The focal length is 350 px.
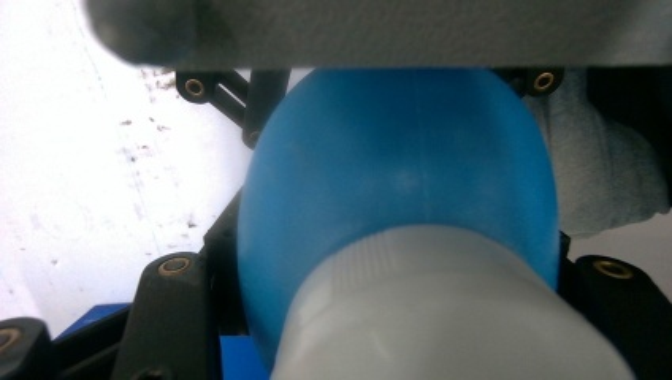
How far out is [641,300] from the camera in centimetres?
7.1

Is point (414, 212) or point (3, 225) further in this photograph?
point (3, 225)

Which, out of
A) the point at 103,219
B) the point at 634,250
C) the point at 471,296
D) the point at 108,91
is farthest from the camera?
the point at 634,250

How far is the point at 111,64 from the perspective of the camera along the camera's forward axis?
27.4 cm

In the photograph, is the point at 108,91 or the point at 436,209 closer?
the point at 436,209

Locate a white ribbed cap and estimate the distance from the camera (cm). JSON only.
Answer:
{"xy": [442, 315], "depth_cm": 5.1}

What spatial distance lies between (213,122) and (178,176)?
60 millimetres

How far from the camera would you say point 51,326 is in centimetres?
37.1

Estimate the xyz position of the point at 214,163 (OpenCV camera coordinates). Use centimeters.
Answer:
(-10.5, -2.3, 29.6)

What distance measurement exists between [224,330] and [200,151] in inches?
9.04

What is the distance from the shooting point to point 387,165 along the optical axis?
7.5cm

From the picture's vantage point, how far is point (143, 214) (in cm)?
31.7

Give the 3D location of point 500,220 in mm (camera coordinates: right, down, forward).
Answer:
(36, 7, 75)

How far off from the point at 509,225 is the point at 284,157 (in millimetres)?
53

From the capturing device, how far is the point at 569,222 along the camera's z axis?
1.321 ft

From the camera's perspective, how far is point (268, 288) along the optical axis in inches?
3.22

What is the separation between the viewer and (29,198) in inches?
12.57

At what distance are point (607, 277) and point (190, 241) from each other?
31.8 centimetres
